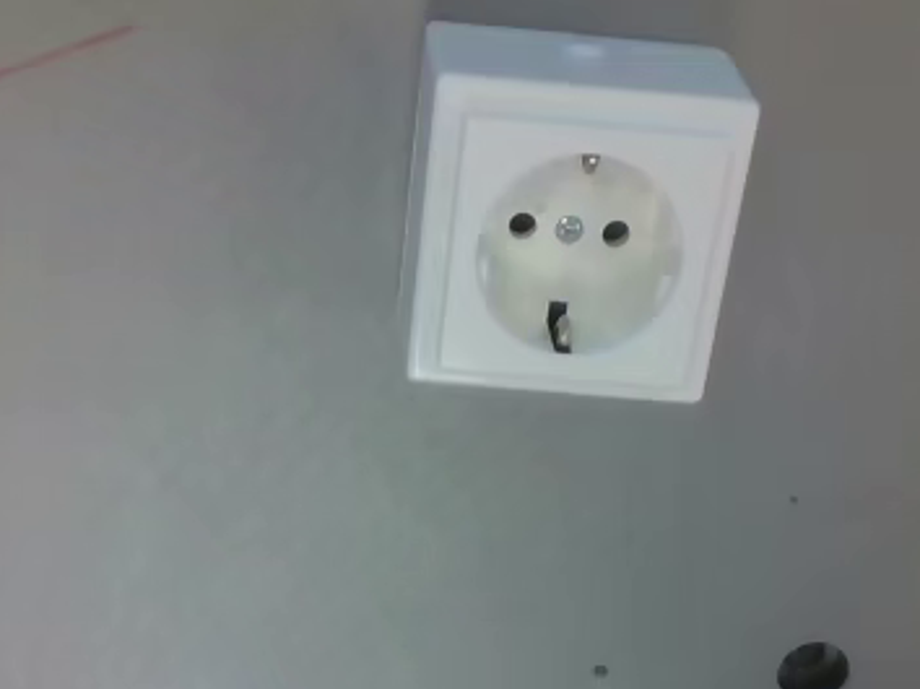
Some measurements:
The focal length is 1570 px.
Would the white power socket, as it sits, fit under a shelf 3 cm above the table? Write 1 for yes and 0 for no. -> 0
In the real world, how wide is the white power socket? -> 6.2 cm
